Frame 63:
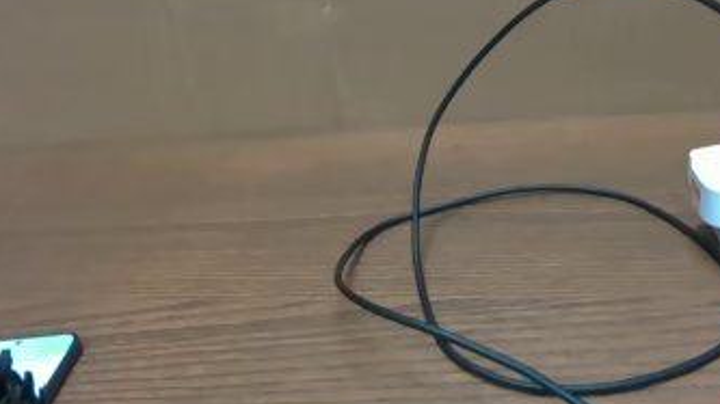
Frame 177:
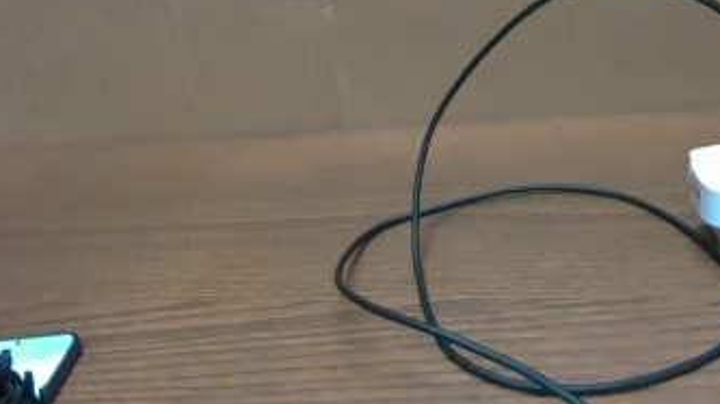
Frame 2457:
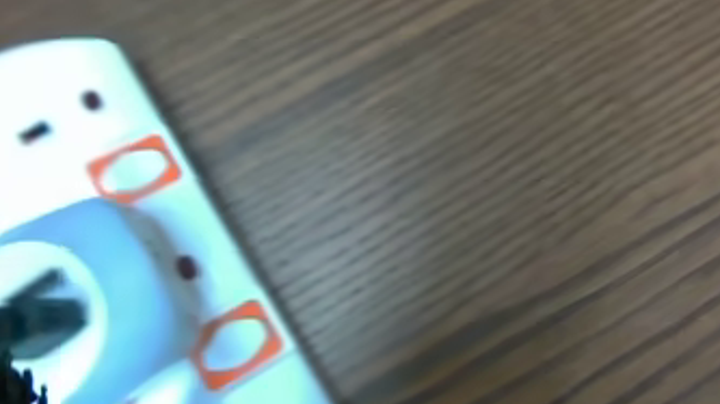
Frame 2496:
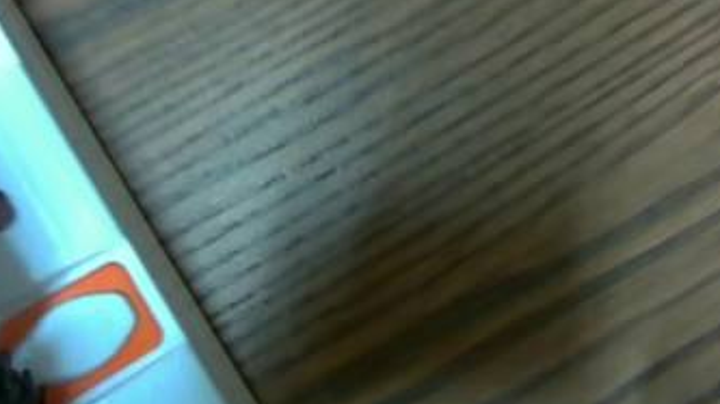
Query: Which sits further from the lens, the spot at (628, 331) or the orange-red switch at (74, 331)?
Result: the spot at (628, 331)
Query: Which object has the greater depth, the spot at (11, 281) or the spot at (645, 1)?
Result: the spot at (645, 1)
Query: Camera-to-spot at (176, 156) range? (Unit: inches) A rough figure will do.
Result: 5 inches
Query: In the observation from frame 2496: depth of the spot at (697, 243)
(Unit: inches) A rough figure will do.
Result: 5 inches
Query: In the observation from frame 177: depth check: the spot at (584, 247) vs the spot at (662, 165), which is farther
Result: the spot at (662, 165)
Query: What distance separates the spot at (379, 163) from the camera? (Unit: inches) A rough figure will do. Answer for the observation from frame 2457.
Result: 8 inches
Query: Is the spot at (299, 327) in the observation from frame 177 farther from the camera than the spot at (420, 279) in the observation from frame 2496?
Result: yep
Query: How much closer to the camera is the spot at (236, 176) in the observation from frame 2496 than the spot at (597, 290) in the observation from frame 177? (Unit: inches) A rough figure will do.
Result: 10 inches
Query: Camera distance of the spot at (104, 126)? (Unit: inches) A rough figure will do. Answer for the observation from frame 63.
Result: 28 inches
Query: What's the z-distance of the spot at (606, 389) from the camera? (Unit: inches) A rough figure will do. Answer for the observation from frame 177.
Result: 13 inches
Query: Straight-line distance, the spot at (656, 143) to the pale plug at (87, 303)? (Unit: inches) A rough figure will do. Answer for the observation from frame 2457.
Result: 6 inches
